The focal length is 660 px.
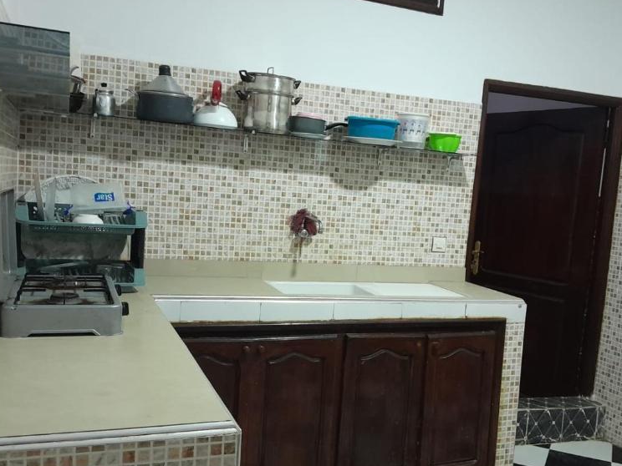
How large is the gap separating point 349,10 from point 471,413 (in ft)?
6.58

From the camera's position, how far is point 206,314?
8.41 feet

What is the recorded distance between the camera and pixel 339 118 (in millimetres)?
3261

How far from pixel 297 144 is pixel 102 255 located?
1131 millimetres

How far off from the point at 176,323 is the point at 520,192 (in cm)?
241

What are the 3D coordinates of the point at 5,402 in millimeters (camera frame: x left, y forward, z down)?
(569, 1238, 317)

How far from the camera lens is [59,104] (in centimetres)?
253

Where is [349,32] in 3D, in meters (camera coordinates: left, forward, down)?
(-0.19, 3.26, -0.97)

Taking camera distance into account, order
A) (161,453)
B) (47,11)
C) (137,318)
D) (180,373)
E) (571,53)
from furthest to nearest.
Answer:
(571,53) → (47,11) → (137,318) → (180,373) → (161,453)

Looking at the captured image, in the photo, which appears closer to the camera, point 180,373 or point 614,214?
point 180,373

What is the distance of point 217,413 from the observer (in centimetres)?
125

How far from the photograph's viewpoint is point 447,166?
3.49 meters

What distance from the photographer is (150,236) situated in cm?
301

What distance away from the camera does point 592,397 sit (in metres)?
3.85

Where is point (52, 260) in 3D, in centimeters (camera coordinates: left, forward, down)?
(91, 236, 10)

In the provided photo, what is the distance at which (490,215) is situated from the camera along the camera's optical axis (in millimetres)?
4137

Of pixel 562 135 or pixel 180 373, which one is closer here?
pixel 180 373

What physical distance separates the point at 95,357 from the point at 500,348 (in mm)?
2040

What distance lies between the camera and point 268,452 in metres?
2.68

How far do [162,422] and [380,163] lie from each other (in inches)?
93.2

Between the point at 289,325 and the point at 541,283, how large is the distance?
1960mm

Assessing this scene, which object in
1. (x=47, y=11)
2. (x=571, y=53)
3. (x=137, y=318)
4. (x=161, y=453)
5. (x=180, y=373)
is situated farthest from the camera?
(x=571, y=53)

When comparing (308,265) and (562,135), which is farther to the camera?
(562,135)
